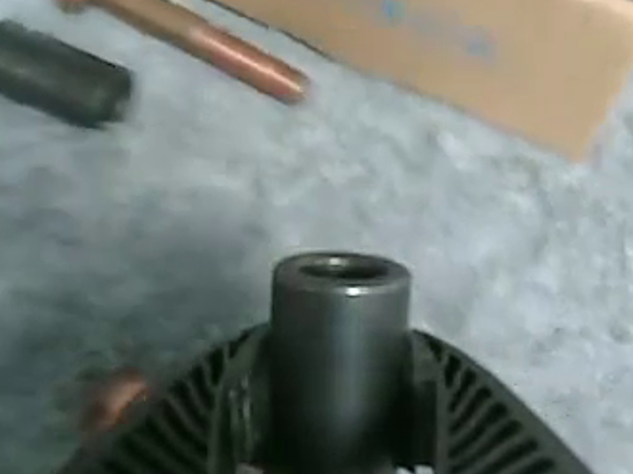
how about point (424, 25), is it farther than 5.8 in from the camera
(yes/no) yes
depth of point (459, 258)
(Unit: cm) 20.2 cm
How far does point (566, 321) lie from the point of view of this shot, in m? 0.195 m
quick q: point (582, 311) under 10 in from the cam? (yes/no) yes
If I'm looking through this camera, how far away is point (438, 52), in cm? 21.1 cm
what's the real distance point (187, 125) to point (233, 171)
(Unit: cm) 1.8 cm
